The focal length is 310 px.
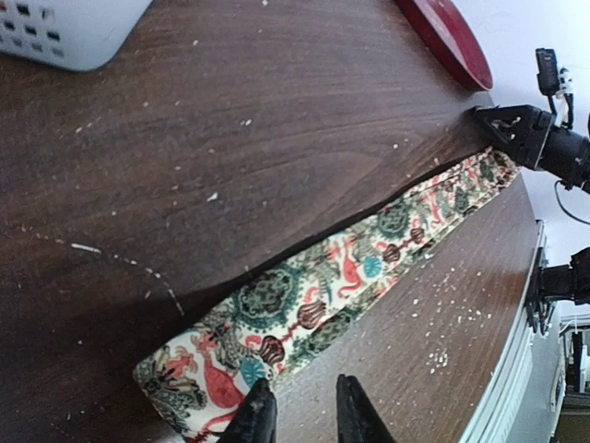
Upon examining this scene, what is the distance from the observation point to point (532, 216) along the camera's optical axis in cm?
51.5

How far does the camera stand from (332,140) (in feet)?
0.630

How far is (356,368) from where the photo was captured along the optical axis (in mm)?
168

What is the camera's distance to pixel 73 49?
8.1 cm

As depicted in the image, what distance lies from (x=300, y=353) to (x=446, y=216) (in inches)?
6.92

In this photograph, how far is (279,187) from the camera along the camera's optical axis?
0.527 ft

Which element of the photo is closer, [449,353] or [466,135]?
[449,353]

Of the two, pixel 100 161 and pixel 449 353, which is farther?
pixel 449 353

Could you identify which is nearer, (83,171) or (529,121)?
(83,171)

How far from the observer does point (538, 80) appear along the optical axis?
25.6 cm

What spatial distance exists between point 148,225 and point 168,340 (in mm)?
48

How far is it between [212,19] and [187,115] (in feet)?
0.248

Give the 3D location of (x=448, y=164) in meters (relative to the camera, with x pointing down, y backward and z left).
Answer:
(-0.067, -0.288, -0.147)

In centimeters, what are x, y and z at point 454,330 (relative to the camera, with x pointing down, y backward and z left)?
(8.8, -24.0, -13.1)

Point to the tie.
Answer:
(332, 286)

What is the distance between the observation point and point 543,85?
0.253 meters

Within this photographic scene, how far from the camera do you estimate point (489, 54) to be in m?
0.520

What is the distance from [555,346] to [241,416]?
788mm
